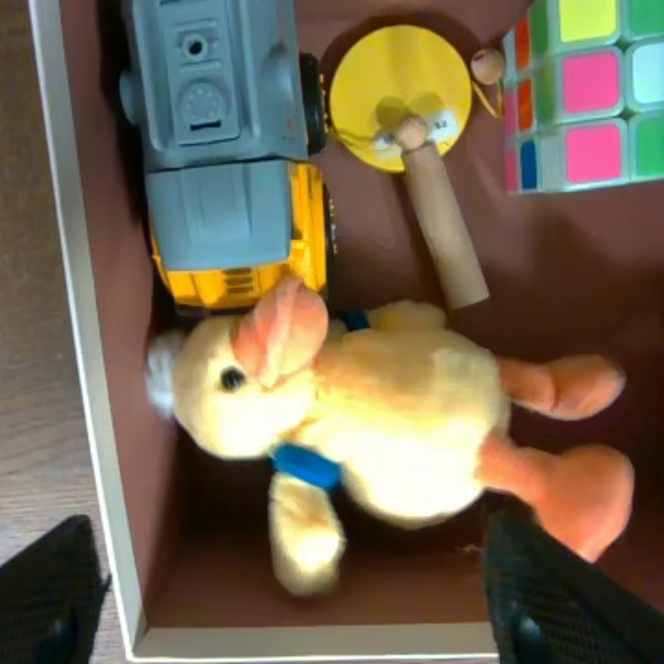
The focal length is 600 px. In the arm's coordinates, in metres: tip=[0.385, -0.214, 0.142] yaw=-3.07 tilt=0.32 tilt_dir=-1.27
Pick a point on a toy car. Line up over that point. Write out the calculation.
Toy car: pixel (220, 83)
Going straight down, the gripper lands at: (317, 394)
Gap right in the image ≈ -0.027 m
Gap up in the image ≈ 0.090 m
Image right, in the arm's axes = (cos(yaw), sin(yaw)) = (cos(-3.07), sin(-3.07)) = (-0.997, -0.072)
Image up, in the arm's axes = (-sin(yaw), cos(yaw)) = (0.072, -0.997)
Move = gap right · image right + gap up · image up = -0.027 · (-0.997, -0.072) + 0.090 · (0.072, -0.997) = (0.033, -0.088) m
Target = tip + move = (0.385, -0.214) + (0.033, -0.088) = (0.418, -0.302) m
Length of the move = √(0.033² + (-0.088)²) = 0.094 m
Lined up before moving (within 0.02 m)? 0.094 ≥ 0.02, so no
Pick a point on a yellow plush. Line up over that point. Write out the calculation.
Yellow plush: pixel (390, 395)
Going straight down, the gripper lands at: (317, 394)
Gap right in the image ≈ 0.023 m
Gap up in the image ≈ 0.000 m
Image right, in the arm's axes = (cos(yaw), sin(yaw)) = (cos(-3.07), sin(-3.07)) = (-0.997, -0.072)
Image up, in the arm's axes = (-sin(yaw), cos(yaw)) = (0.072, -0.997)
Move = gap right · image right + gap up · image up = 0.023 · (-0.997, -0.072) + 0.000 · (0.072, -0.997) = (-0.023, -0.002) m
Target = tip + move = (0.385, -0.214) + (-0.023, -0.002) = (0.362, -0.216) m
Length of the move = √((-0.023)² + (-0.002)²) = 0.023 m
Lined up before moving (within 0.02 m)? 0.023 ≥ 0.02, so no
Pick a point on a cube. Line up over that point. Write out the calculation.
Cube: pixel (659, 58)
Going straight down, the gripper lands at: (317, 394)
Gap right in the image ≈ 0.093 m
Gap up in the image ≈ 0.100 m
Image right, in the arm's axes = (cos(yaw), sin(yaw)) = (cos(-3.07), sin(-3.07)) = (-0.997, -0.072)
Image up, in the arm's axes = (-sin(yaw), cos(yaw)) = (0.072, -0.997)
Move = gap right · image right + gap up · image up = 0.093 · (-0.997, -0.072) + 0.100 · (0.072, -0.997) = (-0.086, -0.106) m
Target = tip + move = (0.385, -0.214) + (-0.086, -0.106) = (0.299, -0.320) m
Length of the move = √((-0.086)² + (-0.106)²) = 0.136 m
Lined up before moving (within 0.02 m)? 0.136 ≥ 0.02, so no
